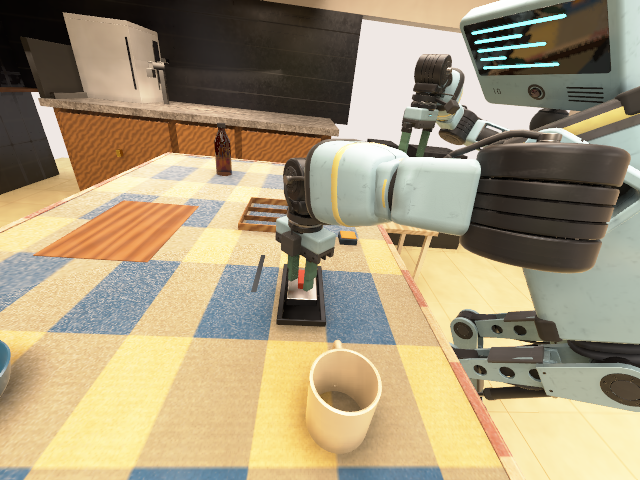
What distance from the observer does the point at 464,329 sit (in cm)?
99.8

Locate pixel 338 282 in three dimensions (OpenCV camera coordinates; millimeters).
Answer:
(42, 97, 628)

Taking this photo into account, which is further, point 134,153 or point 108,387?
point 134,153

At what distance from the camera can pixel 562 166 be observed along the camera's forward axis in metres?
0.182

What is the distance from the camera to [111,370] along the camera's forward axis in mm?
391

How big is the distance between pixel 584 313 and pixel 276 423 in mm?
633

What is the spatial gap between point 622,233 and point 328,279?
1.797 feet

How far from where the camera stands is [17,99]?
2.635 meters

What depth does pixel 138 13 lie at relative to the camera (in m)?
2.465

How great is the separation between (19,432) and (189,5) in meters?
3.258

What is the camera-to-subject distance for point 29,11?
2427mm

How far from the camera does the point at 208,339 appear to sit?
45.5 centimetres

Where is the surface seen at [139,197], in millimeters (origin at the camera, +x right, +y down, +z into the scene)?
(-614, -145, 934)

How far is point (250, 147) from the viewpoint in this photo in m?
2.137

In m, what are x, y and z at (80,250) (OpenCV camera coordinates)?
(-0.551, 0.024, 0.631)

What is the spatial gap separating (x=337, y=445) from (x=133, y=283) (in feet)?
1.595

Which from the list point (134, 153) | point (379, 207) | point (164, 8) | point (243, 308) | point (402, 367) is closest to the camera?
point (379, 207)

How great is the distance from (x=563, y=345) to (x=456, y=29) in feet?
10.233

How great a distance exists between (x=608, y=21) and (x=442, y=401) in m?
0.606

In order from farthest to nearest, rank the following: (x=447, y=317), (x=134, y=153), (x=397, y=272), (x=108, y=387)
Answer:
(x=134, y=153) → (x=447, y=317) → (x=397, y=272) → (x=108, y=387)

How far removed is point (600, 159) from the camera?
6.94 inches

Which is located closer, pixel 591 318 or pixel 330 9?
pixel 591 318
